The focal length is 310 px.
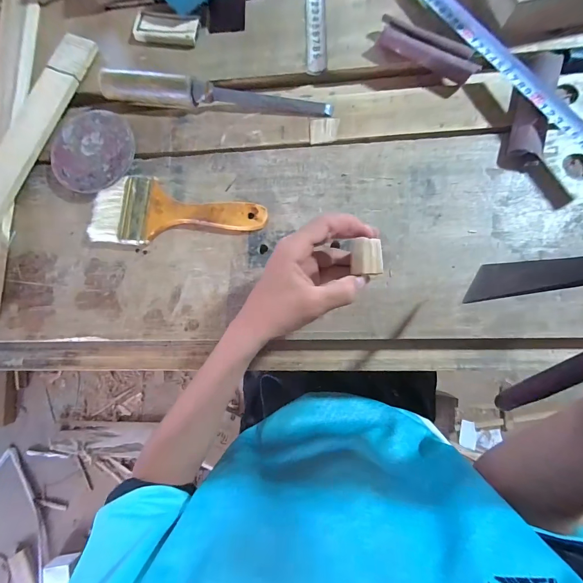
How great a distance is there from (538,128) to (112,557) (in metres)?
0.49

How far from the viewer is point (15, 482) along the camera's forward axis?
1215 mm

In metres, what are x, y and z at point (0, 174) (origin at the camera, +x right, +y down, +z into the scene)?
(-0.318, -0.128, 0.337)

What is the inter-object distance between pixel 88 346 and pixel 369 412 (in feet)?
1.05

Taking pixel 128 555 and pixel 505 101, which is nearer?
pixel 128 555

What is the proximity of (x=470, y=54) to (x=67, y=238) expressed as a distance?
45.7cm

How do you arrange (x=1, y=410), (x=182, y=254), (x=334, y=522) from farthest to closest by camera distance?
(x=1, y=410)
(x=182, y=254)
(x=334, y=522)

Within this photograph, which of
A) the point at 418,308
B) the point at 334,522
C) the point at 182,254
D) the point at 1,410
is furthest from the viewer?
the point at 1,410

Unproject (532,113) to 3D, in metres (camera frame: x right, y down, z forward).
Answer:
(0.227, -0.168, 0.290)

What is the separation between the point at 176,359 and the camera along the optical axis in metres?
0.33

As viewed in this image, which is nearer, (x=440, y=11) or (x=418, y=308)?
(x=418, y=308)

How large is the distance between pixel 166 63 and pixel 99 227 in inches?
8.30

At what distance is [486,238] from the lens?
29.5 cm

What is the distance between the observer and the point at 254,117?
1.118 ft

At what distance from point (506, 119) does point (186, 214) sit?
337 millimetres

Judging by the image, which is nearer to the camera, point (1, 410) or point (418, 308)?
point (418, 308)

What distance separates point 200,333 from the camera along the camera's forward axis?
309 mm

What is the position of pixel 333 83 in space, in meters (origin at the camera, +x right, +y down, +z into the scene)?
(0.049, -0.240, 0.356)

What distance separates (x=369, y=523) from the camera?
0.20 metres

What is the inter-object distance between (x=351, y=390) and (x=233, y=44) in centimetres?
50.8

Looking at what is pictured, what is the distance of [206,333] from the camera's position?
1.008 feet

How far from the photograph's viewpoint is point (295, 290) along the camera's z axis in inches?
8.77

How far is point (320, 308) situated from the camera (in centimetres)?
22.1
